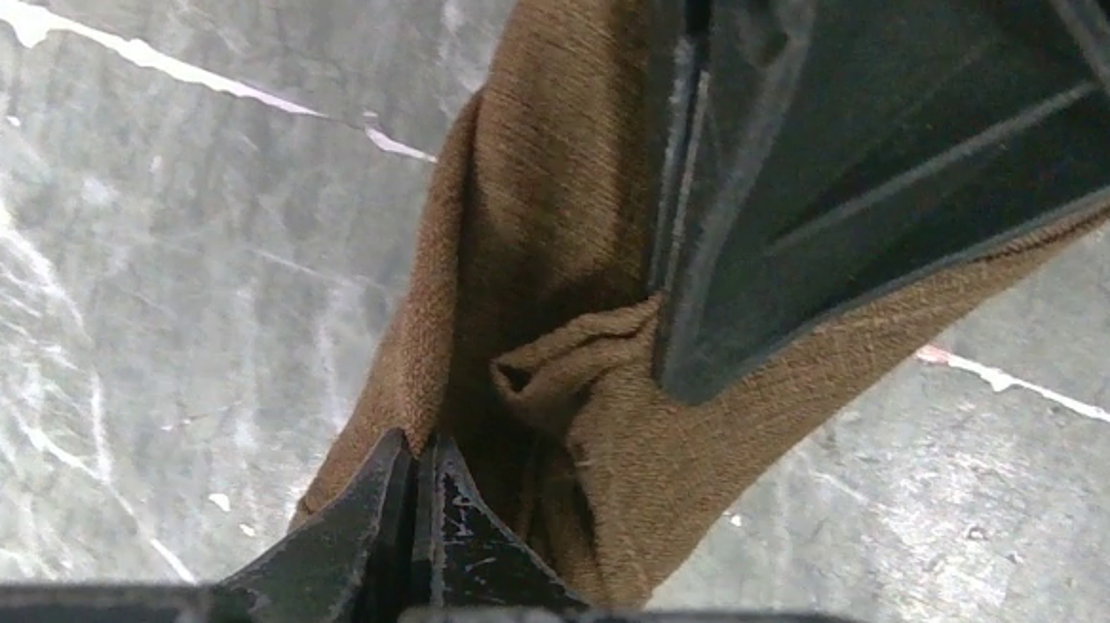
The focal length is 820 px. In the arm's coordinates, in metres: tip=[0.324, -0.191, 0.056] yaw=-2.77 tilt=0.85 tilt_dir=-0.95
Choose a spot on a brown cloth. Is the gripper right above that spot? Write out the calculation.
Brown cloth: pixel (611, 468)
Going straight down, the gripper lands at: (483, 412)
Gap right in the image: about 0.032 m
Gap up in the image: about -0.005 m
Image right, in the arm's axes = (cos(yaw), sin(yaw)) = (cos(-2.77), sin(-2.77)) = (-0.932, -0.363)
Image up, in the arm's axes = (-sin(yaw), cos(yaw)) = (0.363, -0.932)
Move = gap right * image right + gap up * image up = 0.032 * (-0.932, -0.363) + (-0.005) * (0.363, -0.932) = (-0.032, -0.007) m
Target = tip + move = (0.324, -0.191) + (-0.032, -0.007) = (0.292, -0.198) m
Length of the move = sqrt((-0.032)^2 + (-0.007)^2) = 0.033 m
Lined up (within 0.02 m)? 0.033 >= 0.02, so no
